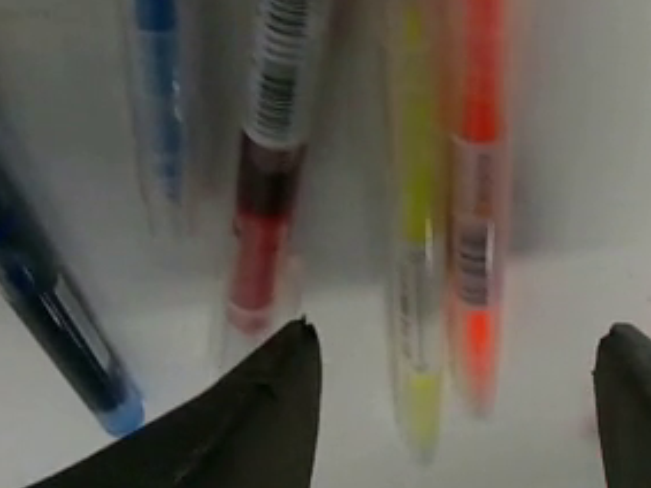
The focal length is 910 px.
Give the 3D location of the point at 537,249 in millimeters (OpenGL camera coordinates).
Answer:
(39, -1, -165)

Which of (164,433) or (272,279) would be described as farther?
(272,279)

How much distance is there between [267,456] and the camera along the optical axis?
0.354 ft

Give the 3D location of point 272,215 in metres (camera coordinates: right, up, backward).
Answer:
(-0.008, 0.004, -0.142)

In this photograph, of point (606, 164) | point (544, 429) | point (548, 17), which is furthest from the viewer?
point (544, 429)

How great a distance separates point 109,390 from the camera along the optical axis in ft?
0.63

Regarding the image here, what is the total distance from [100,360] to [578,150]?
0.10 meters

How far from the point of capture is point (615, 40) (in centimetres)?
12.3

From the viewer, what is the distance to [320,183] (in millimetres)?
148

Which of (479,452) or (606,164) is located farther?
(479,452)

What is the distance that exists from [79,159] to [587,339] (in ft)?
0.37

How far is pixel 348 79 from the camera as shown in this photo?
12.9cm

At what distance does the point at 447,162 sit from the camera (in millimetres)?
140

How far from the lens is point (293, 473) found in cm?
12.6

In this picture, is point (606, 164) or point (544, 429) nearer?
point (606, 164)

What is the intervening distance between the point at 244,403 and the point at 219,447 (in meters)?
0.01

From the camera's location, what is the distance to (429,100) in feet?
0.43

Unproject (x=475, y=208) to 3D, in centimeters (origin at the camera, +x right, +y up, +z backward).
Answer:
(2.4, 0.6, -14.4)

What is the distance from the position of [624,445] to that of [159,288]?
9.1cm

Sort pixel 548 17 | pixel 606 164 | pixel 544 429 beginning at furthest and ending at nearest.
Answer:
pixel 544 429 > pixel 606 164 > pixel 548 17

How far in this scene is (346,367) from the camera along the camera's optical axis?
20.0cm

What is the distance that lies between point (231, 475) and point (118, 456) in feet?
0.04

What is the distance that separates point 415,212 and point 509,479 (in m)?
0.14
